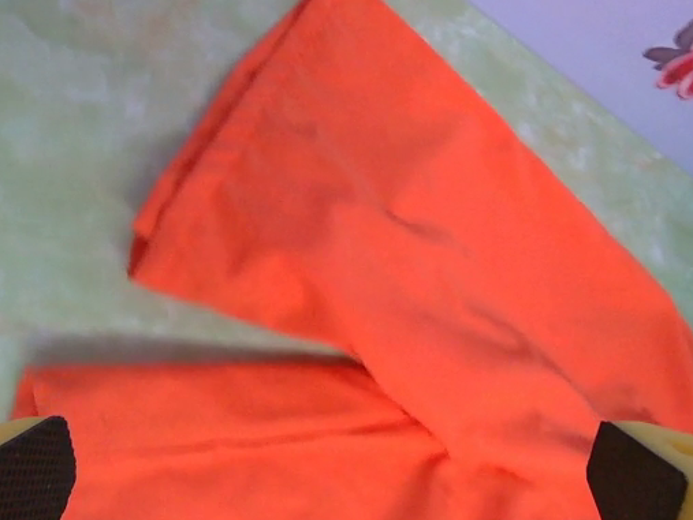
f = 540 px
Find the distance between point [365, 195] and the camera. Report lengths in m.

Roughly 0.346 m.

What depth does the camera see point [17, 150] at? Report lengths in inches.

Roughly 9.9 in.

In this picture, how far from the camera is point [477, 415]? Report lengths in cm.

Roughly 32.3 cm.

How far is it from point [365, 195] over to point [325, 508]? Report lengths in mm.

Roughly 186 mm.

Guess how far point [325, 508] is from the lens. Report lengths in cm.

Roughly 29.7 cm.

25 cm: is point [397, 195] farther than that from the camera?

Yep.

